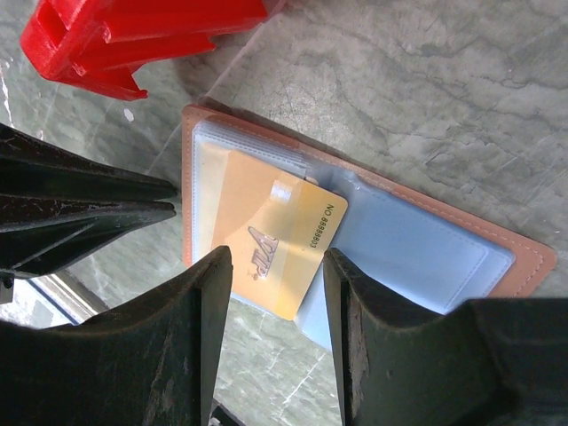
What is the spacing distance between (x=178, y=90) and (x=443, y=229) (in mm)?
133

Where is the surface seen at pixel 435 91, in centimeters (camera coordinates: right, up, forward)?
(4.7, 3.9, 11.4)

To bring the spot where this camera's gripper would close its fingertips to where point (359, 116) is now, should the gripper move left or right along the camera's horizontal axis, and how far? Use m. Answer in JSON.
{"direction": "right", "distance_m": 0.029}

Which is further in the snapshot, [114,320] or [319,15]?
[319,15]

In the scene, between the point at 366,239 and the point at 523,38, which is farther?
the point at 366,239

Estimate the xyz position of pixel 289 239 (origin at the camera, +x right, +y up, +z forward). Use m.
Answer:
(0.000, -0.013, 0.158)

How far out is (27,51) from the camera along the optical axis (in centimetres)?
7.8

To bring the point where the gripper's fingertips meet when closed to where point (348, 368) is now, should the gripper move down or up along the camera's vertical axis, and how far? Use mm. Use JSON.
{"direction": "down", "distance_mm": 25}

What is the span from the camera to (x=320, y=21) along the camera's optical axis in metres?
0.121

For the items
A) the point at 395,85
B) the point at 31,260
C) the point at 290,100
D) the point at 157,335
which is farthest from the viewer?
the point at 31,260

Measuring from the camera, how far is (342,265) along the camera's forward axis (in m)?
0.115

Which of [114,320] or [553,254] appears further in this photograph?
[553,254]

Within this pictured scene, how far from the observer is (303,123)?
0.143 m

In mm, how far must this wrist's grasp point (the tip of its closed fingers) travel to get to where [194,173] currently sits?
56

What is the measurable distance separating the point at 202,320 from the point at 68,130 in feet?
0.639

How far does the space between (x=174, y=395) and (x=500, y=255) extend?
0.364 feet

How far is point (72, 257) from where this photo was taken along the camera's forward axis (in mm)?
187

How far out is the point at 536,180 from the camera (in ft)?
0.365

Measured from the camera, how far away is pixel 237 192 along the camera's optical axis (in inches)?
6.15

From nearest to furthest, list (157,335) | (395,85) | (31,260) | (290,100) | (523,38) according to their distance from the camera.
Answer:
(157,335)
(523,38)
(395,85)
(290,100)
(31,260)

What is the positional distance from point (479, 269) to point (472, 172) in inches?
1.40

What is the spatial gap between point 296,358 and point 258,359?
0.037m

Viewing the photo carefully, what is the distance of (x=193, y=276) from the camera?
10.8 cm

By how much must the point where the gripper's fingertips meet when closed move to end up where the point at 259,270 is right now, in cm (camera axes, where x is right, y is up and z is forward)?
(-1.2, -1.3, 2.5)

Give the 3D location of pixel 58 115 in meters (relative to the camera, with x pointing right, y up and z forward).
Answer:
(-0.153, 0.062, 0.227)

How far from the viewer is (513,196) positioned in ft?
0.383

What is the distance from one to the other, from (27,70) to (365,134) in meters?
0.223
